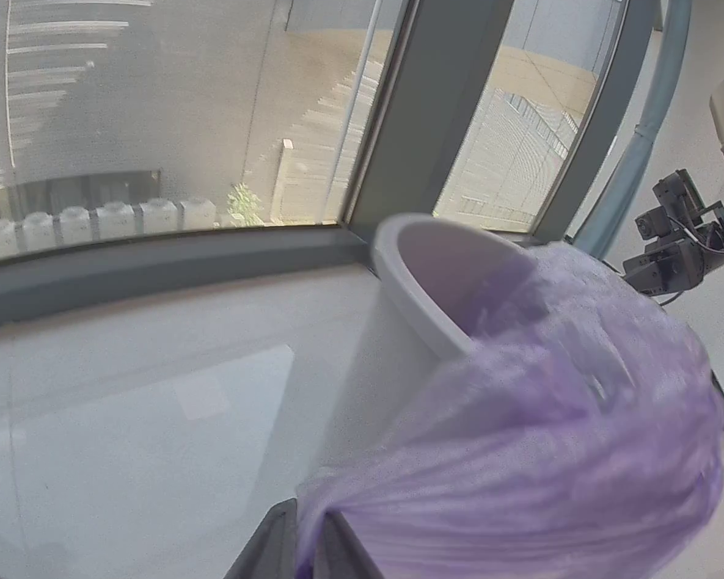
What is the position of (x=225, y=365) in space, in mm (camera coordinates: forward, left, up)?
(348, 163, -89)

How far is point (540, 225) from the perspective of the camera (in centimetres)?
171.8

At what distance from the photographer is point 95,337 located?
0.30 m

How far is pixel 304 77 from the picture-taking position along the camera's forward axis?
1.613ft

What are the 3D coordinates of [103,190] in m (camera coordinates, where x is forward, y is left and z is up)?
(0.362, 0.362, 0.162)

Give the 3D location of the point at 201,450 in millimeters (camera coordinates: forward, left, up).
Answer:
(246, 147, -149)

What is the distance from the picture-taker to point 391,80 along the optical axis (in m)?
0.57

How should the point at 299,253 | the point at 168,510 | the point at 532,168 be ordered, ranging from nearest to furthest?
the point at 168,510 → the point at 299,253 → the point at 532,168

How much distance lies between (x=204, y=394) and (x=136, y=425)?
8.1cm

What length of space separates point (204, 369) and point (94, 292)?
0.20 meters

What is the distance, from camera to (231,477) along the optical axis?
23.6 cm

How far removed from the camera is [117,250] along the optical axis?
0.38 metres

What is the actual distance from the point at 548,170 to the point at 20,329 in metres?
1.91

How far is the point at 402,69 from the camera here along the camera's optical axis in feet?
1.82

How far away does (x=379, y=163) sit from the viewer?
0.63 meters

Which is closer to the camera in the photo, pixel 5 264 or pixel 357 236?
pixel 5 264

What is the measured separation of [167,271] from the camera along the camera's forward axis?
40.5 cm

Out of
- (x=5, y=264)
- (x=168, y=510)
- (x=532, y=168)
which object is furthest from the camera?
(x=532, y=168)

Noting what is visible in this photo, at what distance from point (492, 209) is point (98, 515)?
4.621 feet

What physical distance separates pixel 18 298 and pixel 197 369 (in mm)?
262

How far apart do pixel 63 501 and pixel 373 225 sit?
658 mm

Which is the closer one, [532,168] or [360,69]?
[360,69]

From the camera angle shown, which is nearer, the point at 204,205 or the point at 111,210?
the point at 111,210
